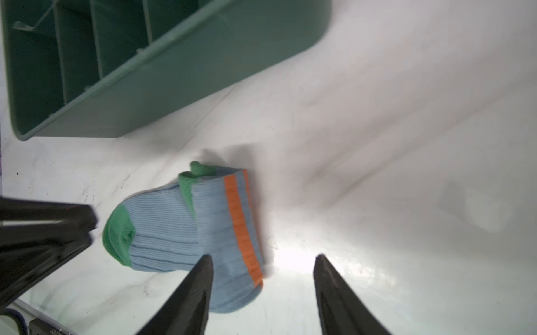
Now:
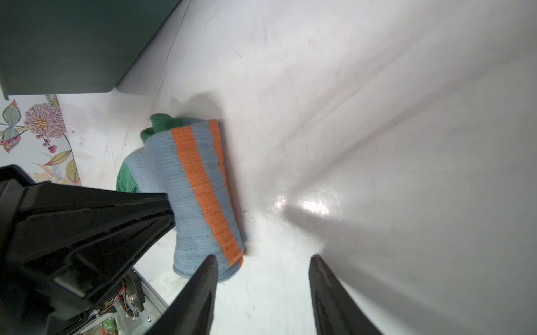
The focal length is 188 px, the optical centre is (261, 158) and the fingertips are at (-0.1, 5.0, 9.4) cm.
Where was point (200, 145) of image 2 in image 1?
[239, 188]
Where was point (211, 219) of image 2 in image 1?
[242, 246]
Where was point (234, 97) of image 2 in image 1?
[266, 153]
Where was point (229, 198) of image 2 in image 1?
[255, 228]
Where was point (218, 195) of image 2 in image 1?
[248, 226]
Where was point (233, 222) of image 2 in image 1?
[257, 249]
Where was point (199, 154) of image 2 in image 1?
[238, 195]
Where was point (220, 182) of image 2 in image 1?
[250, 217]
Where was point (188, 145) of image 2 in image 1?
[233, 188]
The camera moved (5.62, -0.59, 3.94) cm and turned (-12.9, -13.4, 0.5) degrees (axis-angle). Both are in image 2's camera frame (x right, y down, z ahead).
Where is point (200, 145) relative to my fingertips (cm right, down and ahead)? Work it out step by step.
Same point in image 1: (239, 188)
Lens distortion: small
Corrected for the turn = (239, 188) rotated by (12.9, 13.4, -0.5) degrees = (283, 145)
Shift in x = 283 - 200 = 83 px
Pixels from centre = 283 - 261 = 22 px
Depth = (focal length * move right - pixels from centre * move ahead) / shift = (188 * 5.62 - 22 * 3.94) / 83 = (1056.56 - 86.68) / 83 = 969.88 / 83 = 11.7 cm
Right of the camera = (x - centre x) * depth / focal length = (200 - 261) * 11.7 / 188 = -3.8 cm
Down from the camera = (y - centre y) * depth / focal length = (145 - 158) * 11.7 / 188 = -0.8 cm
From the fingertips = (right, down, depth) - fingertips = (-3.8, -0.8, 11.7) - (-0.1, 5.0, 9.4) = (-3.7, -5.8, 2.3) cm
Would the fingertips close on that exact spot? no
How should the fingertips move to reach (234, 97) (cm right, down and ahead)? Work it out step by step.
Same point in image 1: (266, 153)
Lens distortion: small
Corrected for the turn = (266, 153) rotated by (12.9, 13.4, -0.5) degrees = (312, 108)
Shift in x = 312 - 234 = 78 px
Pixels from centre = 312 - 261 = 51 px
Depth = (focal length * move right - pixels from centre * move ahead) / shift = (188 * 5.62 - 51 * 3.94) / 78 = (1056.56 - 200.94) / 78 = 855.62 / 78 = 11.0 cm
Right of the camera ~ -1.6 cm
Down from the camera ~ -3.3 cm
From the fingertips = (right, down, depth) - fingertips = (-1.6, -3.3, 11.0) - (-0.1, 5.0, 9.4) = (-1.5, -8.3, 1.6) cm
Would the fingertips close on that exact spot? no
